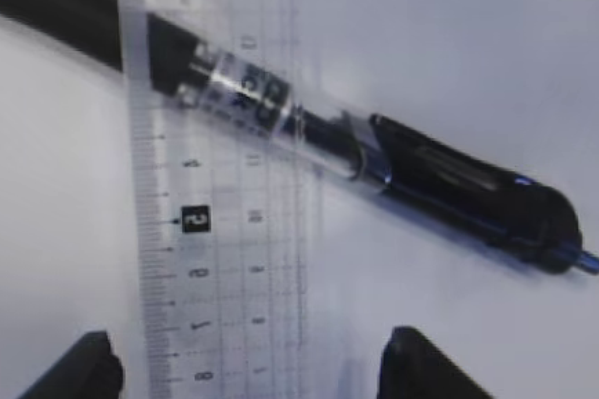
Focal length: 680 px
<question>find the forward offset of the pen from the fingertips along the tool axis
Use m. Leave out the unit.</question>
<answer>0.02</answer>
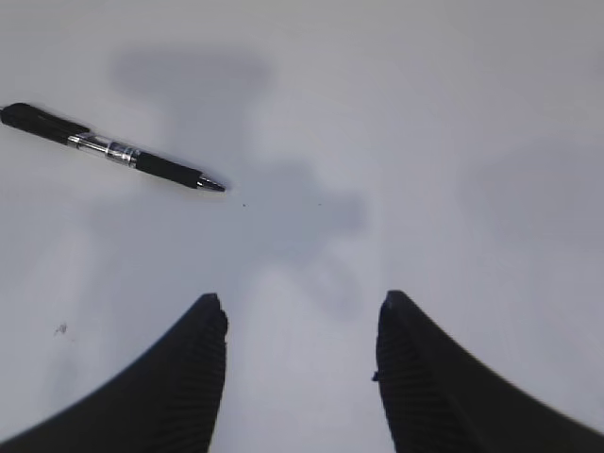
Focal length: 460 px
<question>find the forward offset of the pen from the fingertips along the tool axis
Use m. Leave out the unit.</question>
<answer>0.18</answer>
